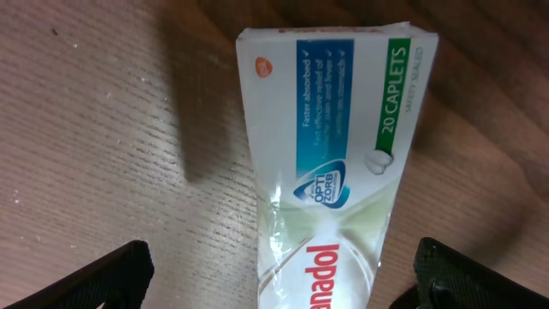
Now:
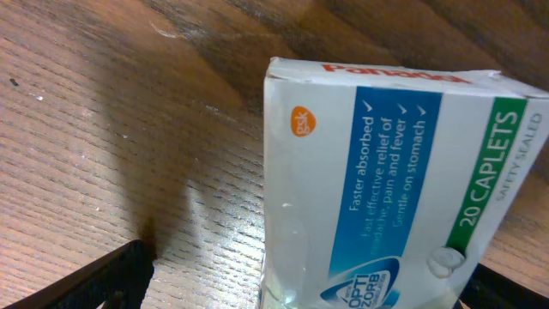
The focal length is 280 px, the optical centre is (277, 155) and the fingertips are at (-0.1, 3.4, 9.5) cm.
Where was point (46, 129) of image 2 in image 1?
[78, 72]
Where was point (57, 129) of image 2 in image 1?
[88, 72]
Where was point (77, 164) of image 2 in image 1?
[103, 102]
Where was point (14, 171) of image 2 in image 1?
[51, 108]
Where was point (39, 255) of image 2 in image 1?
[69, 182]
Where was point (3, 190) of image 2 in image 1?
[42, 125]
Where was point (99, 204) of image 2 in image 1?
[119, 137]
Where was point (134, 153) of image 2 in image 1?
[150, 93]
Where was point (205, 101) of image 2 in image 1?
[208, 51]
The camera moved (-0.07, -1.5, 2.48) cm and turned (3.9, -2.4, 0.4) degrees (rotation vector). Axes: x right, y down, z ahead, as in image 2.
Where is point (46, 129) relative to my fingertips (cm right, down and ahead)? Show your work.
Same point in image 1: (78, 72)
Lens distortion: small
Corrected for the turn = (78, 72) rotated by (-3.9, 2.4, -0.4) degrees = (98, 96)
Parallax in x = 98 − 46 = 52 px
Pixels from centre = 98 − 277 = -179 px
Depth = (focal length × move right − pixels from centre × move ahead) ÷ parallax = (280 × (-0.07) − (-179) × 2.48) ÷ 52 = (-19.6 − (-443.92)) ÷ 52 = 424.32 ÷ 52 = 8.2 cm
Right of the camera = (x − centre x) × depth ÷ focal length = (46 − 277) × 8.2 ÷ 280 = -6.8 cm
Down from the camera = (y − centre y) × depth ÷ focal length = (129 − 155) × 8.2 ÷ 280 = -0.8 cm
From the fingertips = (right, down, depth) − fingertips = (-6.8, -0.8, 8.2) − (-0.1, 3.4, 9.5) = (-6.7, -4.2, -1.3) cm
Between the fingers? no
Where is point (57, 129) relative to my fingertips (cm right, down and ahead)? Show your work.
Same point in image 1: (88, 72)
Lens distortion: small
Corrected for the turn = (88, 72) rotated by (-3.9, 2.4, -0.4) degrees = (107, 95)
Parallax in x = 107 − 57 = 50 px
Pixels from centre = 107 − 277 = -170 px
Depth = (focal length × move right − pixels from centre × move ahead) ÷ parallax = (280 × (-0.07) − (-170) × 2.48) ÷ 50 = (-19.6 − (-421.6)) ÷ 50 = 402 ÷ 50 = 8.0 cm
Right of the camera = (x − centre x) × depth ÷ focal length = (57 − 277) × 8.0 ÷ 280 = -6.3 cm
Down from the camera = (y − centre y) × depth ÷ focal length = (129 − 155) × 8.0 ÷ 280 = -0.7 cm
From the fingertips = (right, down, depth) − fingertips = (-6.3, -0.7, 8.0) − (-0.1, 3.4, 9.5) = (-6.2, -4.1, -1.5) cm
Between the fingers? no
